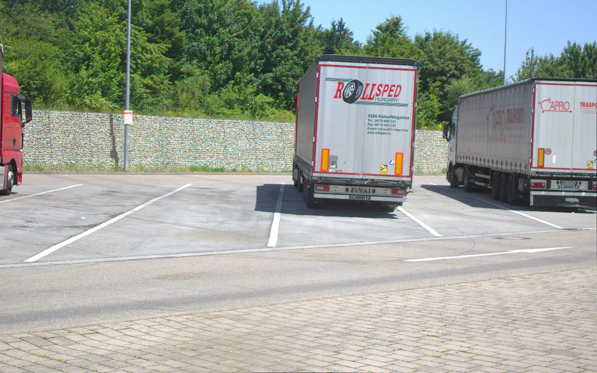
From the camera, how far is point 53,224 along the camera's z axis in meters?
21.2

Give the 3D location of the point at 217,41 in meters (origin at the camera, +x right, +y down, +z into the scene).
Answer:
(-4.25, -7.51, 57.08)

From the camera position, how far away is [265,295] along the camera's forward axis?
11.9 m

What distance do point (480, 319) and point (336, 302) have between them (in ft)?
4.78

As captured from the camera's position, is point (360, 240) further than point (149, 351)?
Yes

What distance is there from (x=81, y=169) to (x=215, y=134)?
9051mm

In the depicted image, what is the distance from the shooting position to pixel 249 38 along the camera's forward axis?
5769 cm

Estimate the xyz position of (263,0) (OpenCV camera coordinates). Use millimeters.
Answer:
(-1922, -10555, 62004)

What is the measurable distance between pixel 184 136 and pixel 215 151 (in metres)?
2.01

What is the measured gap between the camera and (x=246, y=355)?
25.1 ft

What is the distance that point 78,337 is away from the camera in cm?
806

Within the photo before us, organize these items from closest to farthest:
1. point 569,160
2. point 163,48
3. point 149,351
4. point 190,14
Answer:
point 149,351, point 569,160, point 163,48, point 190,14

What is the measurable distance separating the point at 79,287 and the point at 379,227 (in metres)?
12.5

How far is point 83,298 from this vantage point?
11.3 meters

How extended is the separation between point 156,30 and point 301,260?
136ft

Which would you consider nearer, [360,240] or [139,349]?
[139,349]

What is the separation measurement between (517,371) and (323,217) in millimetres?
18776

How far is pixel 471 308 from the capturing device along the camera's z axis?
1023 cm

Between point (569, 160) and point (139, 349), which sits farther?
point (569, 160)

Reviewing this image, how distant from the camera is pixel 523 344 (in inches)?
334

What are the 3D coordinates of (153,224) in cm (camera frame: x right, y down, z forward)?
(-300, 86, 2229)

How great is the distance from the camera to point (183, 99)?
2133 inches

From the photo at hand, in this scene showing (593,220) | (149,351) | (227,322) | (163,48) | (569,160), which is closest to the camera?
(149,351)
